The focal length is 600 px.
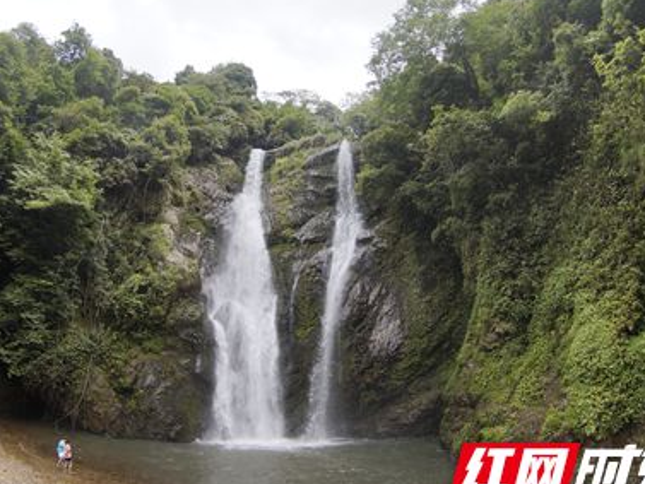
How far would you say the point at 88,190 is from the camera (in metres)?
24.9

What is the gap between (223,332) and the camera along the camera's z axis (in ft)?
87.2

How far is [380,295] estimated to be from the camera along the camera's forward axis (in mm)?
26626

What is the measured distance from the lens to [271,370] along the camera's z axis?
25984 millimetres

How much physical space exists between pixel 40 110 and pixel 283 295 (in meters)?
16.5

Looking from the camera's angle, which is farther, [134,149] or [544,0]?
[134,149]

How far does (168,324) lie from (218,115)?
2142cm

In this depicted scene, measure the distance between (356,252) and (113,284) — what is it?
11.1 m

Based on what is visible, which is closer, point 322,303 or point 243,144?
point 322,303

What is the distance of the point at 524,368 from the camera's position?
18.3 metres

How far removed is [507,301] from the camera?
20158 millimetres

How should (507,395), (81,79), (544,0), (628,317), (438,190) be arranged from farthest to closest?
(81,79), (438,190), (544,0), (507,395), (628,317)

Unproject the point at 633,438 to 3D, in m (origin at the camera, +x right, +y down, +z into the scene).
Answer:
(6.78, 4.28, 13.57)

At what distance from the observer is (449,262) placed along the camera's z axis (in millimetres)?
25879

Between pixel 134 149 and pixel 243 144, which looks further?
pixel 243 144

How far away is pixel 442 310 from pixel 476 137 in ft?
24.1

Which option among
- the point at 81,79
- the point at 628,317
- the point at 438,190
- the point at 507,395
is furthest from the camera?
the point at 81,79

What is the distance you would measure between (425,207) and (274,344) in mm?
8928

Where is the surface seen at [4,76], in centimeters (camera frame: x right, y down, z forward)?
(-1617, -843, 2935)

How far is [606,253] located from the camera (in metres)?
17.0

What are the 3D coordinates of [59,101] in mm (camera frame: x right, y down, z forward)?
(-15029, -8000, 33133)

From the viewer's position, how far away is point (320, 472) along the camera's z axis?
17.8 metres

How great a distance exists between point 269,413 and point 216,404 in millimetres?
2228
